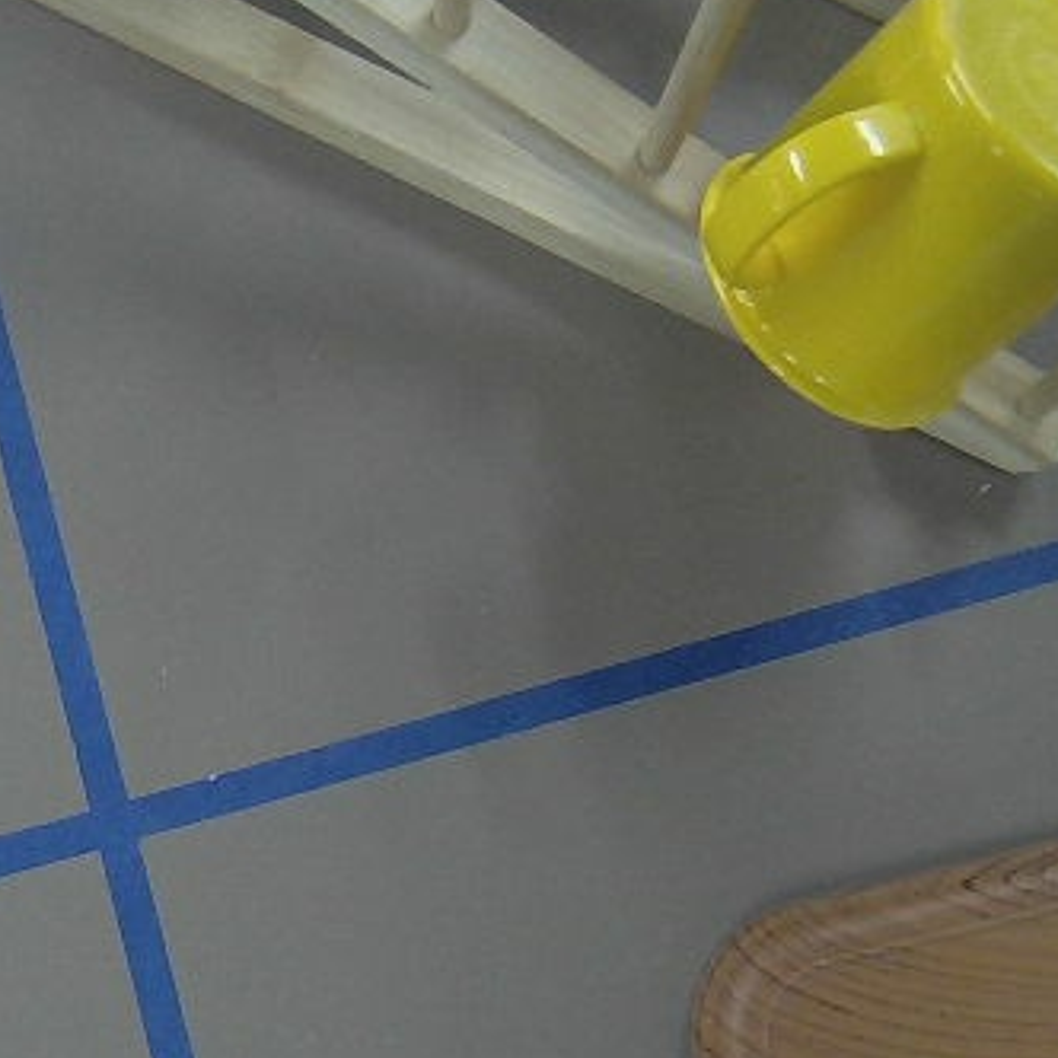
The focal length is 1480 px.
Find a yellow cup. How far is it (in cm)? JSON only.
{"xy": [986, 154], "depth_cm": 27.5}
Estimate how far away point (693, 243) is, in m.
0.351
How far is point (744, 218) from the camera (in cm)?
29.3
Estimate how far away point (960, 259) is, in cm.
29.0
